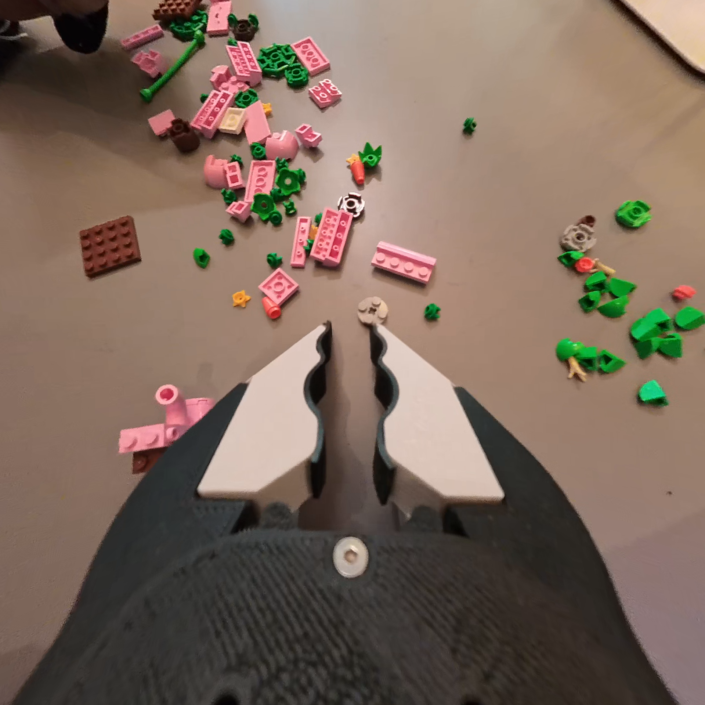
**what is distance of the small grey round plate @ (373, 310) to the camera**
Roughly 6 inches from the viewpoint.

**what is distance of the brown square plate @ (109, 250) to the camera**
Roughly 7 inches from the viewpoint.

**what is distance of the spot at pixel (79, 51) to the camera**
Roughly 9 inches from the viewpoint.

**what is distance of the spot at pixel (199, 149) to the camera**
Roughly 8 inches from the viewpoint.

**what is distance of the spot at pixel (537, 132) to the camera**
Roughly 7 inches from the viewpoint.

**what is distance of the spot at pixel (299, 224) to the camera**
Roughly 7 inches from the viewpoint.

